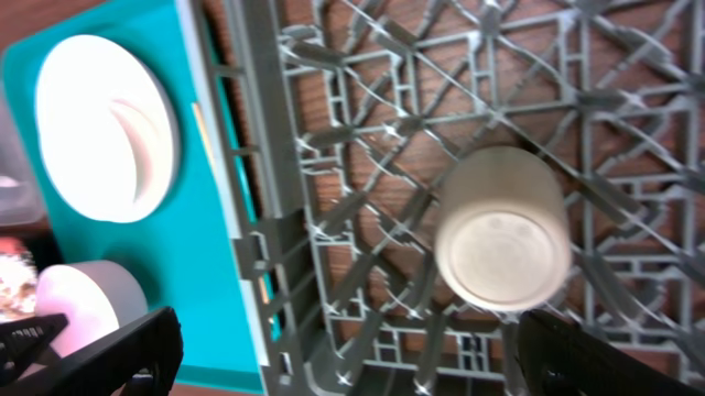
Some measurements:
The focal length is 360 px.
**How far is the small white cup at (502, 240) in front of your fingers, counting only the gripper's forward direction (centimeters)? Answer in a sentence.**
The forward distance from the fingertips along the tool axis to the small white cup at (502, 240) is 6.1 cm.

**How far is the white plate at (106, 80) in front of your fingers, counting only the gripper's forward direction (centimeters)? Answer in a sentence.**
The forward distance from the fingertips along the tool axis to the white plate at (106, 80) is 26.7 cm.

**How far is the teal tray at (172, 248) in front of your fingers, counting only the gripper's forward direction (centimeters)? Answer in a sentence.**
The forward distance from the fingertips along the tool axis to the teal tray at (172, 248) is 25.8 cm.

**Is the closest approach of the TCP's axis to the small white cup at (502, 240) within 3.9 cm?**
No

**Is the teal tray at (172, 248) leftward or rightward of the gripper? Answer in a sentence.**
Horizontally, the teal tray at (172, 248) is offset from the gripper to the left.

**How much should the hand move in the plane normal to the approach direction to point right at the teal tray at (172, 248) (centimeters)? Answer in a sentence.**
The in-plane displacement from the gripper axis to the teal tray at (172, 248) amounts to 19.6 cm to the left and 14.3 cm down.

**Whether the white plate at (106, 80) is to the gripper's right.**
No

